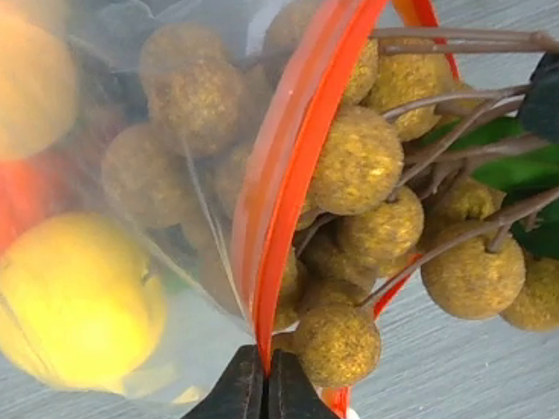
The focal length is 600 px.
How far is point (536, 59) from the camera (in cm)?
36.7
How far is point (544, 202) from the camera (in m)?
0.149
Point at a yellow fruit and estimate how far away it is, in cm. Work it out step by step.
Position in the image: (538, 308)
Edges: (531, 330), (548, 259)
Span in pixels = √((548 - 531)² + (330 - 259)²) = 73 px
Actual span ≈ 2.1 cm
Depth = focal length × actual span / span in pixels = 600 × 2.1 / 73 = 17.3 cm
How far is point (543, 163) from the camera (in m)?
0.148
